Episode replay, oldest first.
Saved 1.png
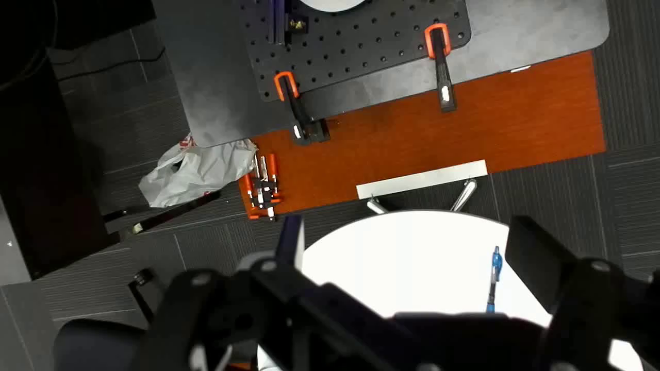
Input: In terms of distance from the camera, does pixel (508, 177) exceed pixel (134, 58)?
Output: No.
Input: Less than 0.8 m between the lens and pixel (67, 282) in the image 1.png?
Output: No.
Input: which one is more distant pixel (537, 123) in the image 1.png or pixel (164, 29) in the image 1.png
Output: Pixel (537, 123) in the image 1.png.
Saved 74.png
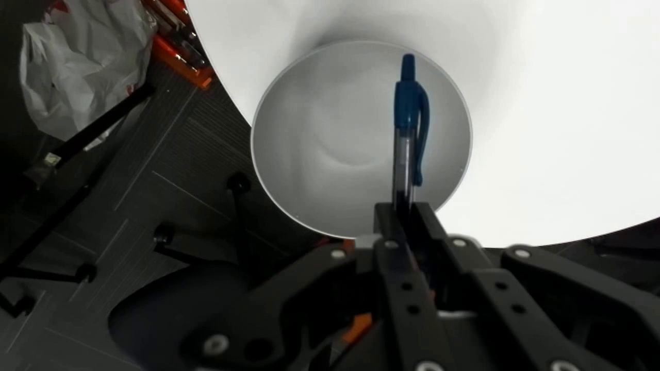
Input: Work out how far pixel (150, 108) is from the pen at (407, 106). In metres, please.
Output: 1.18 m.
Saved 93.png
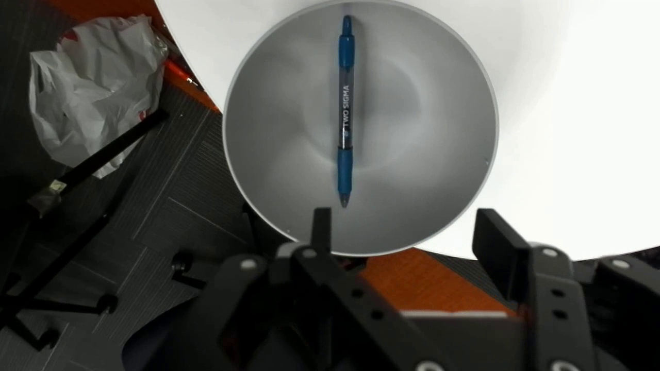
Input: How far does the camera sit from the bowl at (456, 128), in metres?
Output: 0.26 m.
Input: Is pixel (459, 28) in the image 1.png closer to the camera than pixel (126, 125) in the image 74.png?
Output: Yes.
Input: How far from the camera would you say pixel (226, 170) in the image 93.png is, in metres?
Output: 1.21 m.
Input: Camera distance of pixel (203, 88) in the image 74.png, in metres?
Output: 1.12 m.
